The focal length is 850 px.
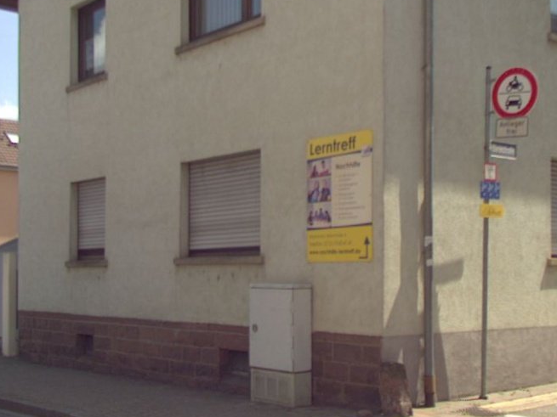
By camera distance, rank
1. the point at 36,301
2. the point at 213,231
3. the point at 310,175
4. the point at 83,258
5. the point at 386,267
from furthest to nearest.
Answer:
the point at 36,301 → the point at 83,258 → the point at 213,231 → the point at 310,175 → the point at 386,267

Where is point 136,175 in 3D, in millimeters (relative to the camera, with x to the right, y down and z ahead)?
(-2145, -481, 12695)

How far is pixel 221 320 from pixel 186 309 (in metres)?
0.78

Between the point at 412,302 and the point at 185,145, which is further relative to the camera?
the point at 185,145

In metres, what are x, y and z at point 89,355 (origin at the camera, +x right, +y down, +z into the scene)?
(-3.15, 2.38, 13.86)

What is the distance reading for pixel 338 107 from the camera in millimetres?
9642

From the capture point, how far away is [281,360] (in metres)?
9.67

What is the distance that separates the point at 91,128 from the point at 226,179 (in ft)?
11.6

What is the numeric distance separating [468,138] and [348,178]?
165 centimetres

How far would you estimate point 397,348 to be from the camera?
900 centimetres

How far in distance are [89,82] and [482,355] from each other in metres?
7.58

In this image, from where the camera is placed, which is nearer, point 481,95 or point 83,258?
point 481,95

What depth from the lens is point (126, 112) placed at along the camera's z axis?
42.6ft

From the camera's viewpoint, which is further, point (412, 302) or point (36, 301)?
point (36, 301)

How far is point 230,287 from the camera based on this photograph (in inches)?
430

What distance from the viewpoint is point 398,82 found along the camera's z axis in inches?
365

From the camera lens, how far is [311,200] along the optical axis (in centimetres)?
988

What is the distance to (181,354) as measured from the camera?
38.2 ft

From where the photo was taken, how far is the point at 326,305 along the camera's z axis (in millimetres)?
9617

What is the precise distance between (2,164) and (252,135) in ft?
107

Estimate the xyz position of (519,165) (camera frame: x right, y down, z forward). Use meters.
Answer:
(2.84, -0.49, 10.33)

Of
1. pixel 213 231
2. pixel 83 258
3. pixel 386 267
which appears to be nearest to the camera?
pixel 386 267

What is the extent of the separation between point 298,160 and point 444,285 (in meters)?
2.20
